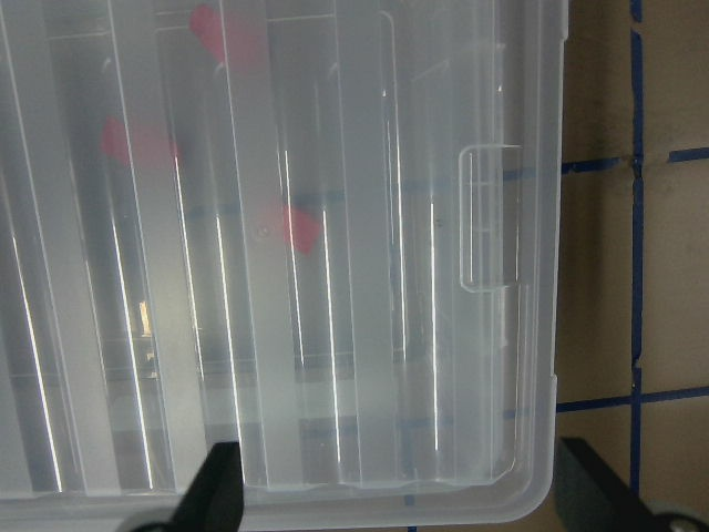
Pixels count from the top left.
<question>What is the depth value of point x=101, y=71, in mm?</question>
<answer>304 millimetres</answer>
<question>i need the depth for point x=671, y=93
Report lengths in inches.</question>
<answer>18.1 inches</answer>
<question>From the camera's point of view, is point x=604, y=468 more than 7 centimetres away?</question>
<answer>yes</answer>
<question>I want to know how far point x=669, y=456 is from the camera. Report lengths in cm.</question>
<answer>53.3 centimetres</answer>
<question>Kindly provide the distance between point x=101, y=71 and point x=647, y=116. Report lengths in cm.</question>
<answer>44.4 centimetres</answer>
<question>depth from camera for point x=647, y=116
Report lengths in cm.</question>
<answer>46.3 centimetres</answer>
